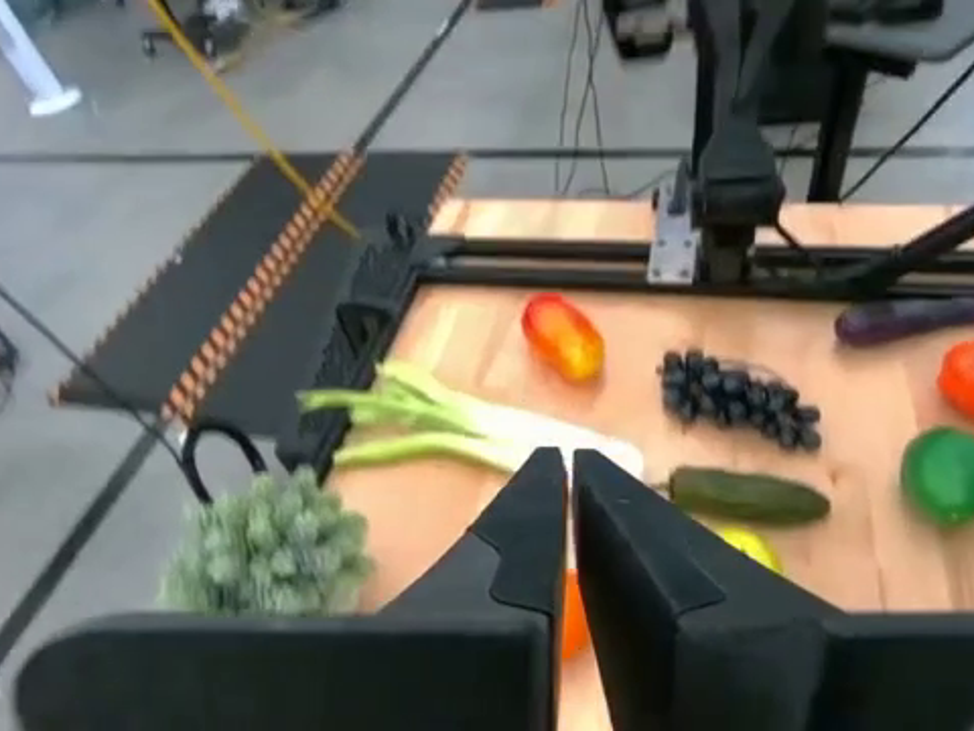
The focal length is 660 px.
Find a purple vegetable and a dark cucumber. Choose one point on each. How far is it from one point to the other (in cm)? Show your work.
Purple vegetable: at (873, 323), depth ≈ 63.7 cm
Dark cucumber: at (761, 498), depth ≈ 53.3 cm
Gap across the image ≈ 21.3 cm
Depth gap = 63.7 − 53.3 = 10.4 cm
Total distance = √(gap across the image² + depth gap²) = √(21.3² + 10.4²) = 23.7 cm
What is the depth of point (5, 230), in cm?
295.1
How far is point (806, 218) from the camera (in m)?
0.798
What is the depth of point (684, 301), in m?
0.739
